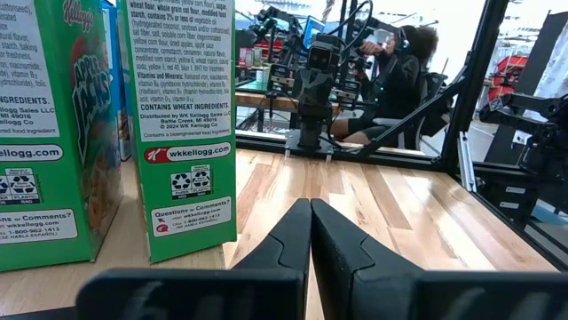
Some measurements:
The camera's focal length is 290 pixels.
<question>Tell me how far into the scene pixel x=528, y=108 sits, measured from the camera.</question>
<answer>around 0.752 m</answer>
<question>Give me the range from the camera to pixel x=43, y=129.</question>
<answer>around 0.115 m</answer>
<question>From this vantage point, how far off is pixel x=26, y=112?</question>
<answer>around 0.111 m</answer>
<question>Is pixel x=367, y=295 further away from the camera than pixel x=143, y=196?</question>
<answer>no</answer>
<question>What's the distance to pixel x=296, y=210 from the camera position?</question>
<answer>around 0.093 m</answer>
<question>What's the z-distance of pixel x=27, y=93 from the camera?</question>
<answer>around 0.110 m</answer>
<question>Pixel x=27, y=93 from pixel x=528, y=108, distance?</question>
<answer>around 0.989 m</answer>
